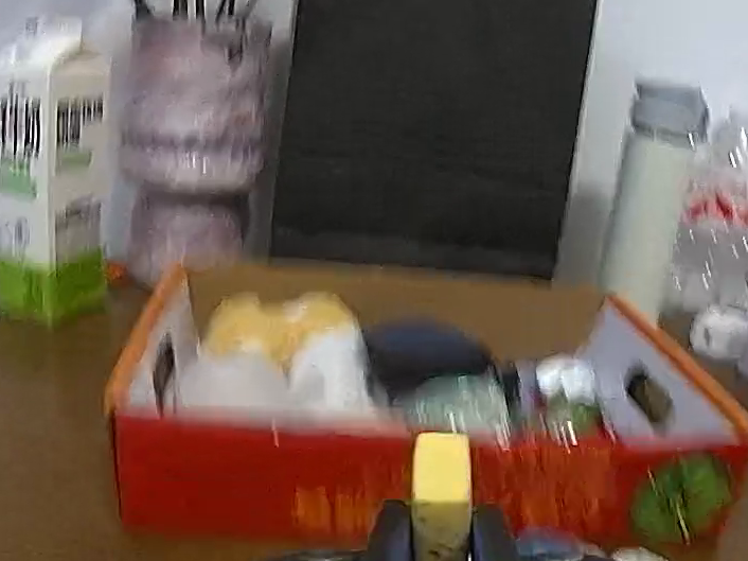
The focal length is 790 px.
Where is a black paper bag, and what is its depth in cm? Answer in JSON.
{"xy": [438, 105], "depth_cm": 65.0}
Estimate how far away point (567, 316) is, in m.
0.600
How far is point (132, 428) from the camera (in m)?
0.333
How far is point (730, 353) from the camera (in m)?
0.708
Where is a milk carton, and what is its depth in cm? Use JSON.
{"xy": [48, 169], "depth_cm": 52.6}
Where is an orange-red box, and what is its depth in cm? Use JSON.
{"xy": [345, 476], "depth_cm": 36.0}
